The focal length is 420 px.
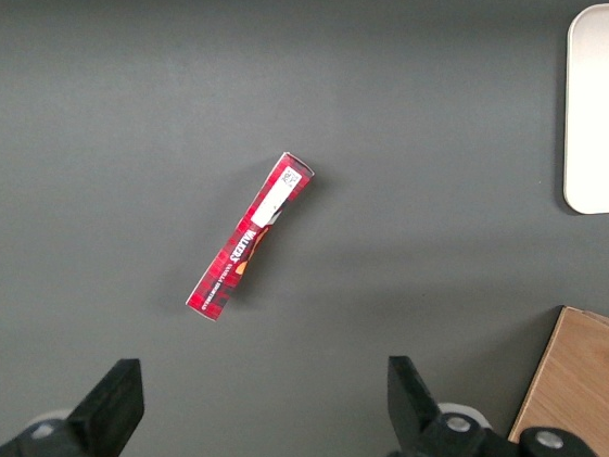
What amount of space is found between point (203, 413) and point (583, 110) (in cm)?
66.1

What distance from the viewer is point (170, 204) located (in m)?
0.551

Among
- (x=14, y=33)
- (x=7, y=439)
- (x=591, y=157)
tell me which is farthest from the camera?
(x=7, y=439)

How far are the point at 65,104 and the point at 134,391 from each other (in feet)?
1.683

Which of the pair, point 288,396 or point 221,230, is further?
point 288,396

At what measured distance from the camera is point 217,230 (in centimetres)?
55.9

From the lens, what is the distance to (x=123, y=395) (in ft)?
0.405

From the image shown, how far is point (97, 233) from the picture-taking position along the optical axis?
1.815ft

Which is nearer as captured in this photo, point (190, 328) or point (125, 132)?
point (125, 132)

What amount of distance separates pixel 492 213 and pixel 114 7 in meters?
0.553

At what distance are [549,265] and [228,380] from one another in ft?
1.560

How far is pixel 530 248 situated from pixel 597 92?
217mm

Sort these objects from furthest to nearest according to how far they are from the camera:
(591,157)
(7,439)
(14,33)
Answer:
(7,439) → (591,157) → (14,33)

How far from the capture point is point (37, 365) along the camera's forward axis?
0.580 metres

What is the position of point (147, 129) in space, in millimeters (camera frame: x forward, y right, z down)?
(534, -203, -127)

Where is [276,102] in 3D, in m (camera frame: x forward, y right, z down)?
(0.535, -0.036, -0.161)

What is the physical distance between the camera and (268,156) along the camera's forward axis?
54.5cm

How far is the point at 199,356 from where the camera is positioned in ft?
1.922

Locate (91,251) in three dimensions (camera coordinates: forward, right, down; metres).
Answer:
(0.556, -0.286, 0.031)

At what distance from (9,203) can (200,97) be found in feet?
0.953

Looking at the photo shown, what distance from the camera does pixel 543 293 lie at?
1.945 feet

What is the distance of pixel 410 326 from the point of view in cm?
59.4

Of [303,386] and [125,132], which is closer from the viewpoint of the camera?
[125,132]
